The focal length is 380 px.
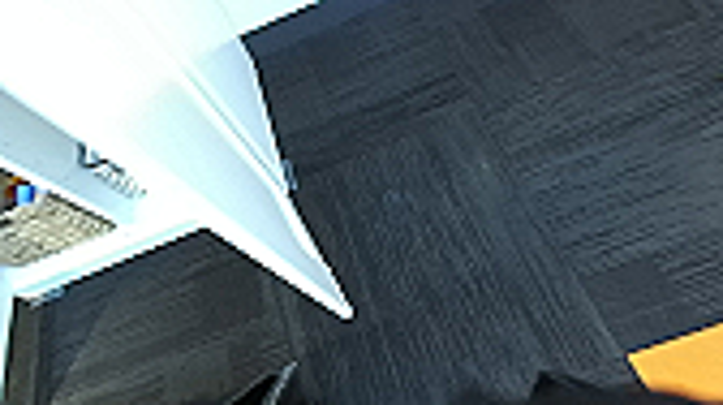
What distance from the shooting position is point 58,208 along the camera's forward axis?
34.27 inches

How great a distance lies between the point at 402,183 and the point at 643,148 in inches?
21.57

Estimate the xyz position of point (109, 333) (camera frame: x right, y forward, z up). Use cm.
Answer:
(-61.0, 94.4, -32.4)

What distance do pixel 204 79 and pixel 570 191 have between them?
81.3cm

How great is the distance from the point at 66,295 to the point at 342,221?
787 millimetres

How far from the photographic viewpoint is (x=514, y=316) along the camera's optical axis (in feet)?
2.522

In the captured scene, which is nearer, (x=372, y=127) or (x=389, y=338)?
(x=389, y=338)

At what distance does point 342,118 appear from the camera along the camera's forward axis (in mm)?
1062

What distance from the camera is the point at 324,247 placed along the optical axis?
915 mm

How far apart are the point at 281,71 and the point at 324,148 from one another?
13.69 inches

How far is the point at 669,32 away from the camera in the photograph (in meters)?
0.947

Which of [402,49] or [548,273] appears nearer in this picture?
[548,273]

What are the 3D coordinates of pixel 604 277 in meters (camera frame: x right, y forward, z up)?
(0.516, 0.761, -0.147)

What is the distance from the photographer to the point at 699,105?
856mm

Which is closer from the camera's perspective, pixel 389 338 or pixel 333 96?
pixel 389 338

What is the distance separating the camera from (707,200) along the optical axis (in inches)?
30.61

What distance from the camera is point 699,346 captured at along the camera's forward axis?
0.684m

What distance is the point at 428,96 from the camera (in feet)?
3.376

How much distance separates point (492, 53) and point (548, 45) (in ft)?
0.474

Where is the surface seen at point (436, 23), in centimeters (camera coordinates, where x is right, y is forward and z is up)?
(25.8, 112.8, 54.8)

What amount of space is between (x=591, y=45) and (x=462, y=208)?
1.889 feet
